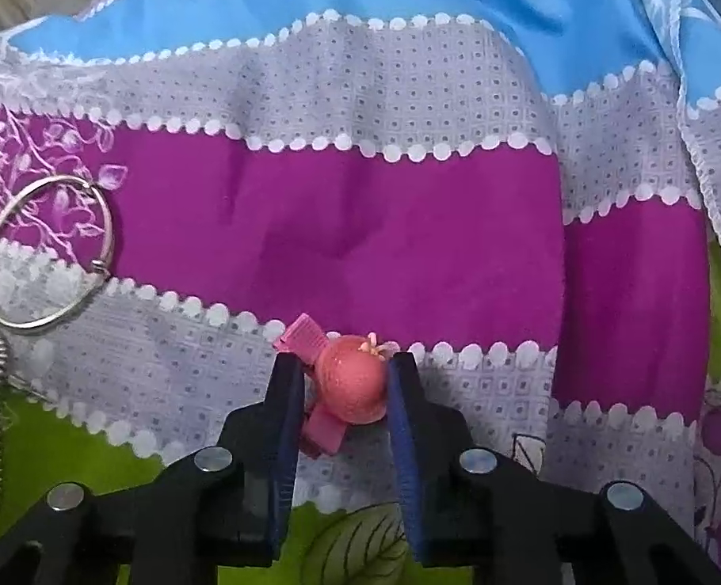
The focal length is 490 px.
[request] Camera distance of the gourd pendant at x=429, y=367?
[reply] I don't see the gourd pendant anywhere in the frame.
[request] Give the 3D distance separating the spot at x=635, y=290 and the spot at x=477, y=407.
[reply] About 6 cm
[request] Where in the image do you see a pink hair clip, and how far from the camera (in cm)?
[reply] x=347, y=388, 12 cm
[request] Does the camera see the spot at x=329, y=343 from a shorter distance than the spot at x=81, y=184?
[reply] Yes
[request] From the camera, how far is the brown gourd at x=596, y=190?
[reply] This photo doesn't show any brown gourd.
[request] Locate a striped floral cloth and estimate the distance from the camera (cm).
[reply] x=343, y=206, 16 cm
